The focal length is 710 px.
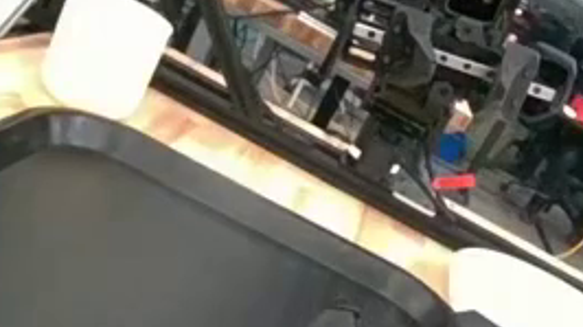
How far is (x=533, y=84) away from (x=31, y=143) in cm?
37.7

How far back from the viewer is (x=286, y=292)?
499 millimetres

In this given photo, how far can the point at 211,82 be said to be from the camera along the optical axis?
80.8 cm

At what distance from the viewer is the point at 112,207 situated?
1.625ft

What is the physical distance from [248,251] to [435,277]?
0.214m

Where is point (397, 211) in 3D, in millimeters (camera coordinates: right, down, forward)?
(115, 52, 756)

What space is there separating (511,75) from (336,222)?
0.213 meters

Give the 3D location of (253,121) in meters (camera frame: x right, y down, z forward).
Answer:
(-0.039, -0.043, 0.769)

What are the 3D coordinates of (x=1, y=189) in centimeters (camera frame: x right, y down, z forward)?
(-17.6, 1.7, 45.0)

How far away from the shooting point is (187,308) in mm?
425

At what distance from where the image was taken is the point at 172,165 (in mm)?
572

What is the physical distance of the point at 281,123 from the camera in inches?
31.44

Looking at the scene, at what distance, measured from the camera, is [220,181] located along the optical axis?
572 mm

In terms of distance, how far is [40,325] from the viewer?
35.4cm

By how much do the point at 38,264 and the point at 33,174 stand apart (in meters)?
0.105

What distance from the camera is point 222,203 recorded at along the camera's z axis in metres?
0.572

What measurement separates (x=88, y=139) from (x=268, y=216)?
0.149 metres

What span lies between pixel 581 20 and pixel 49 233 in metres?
4.569
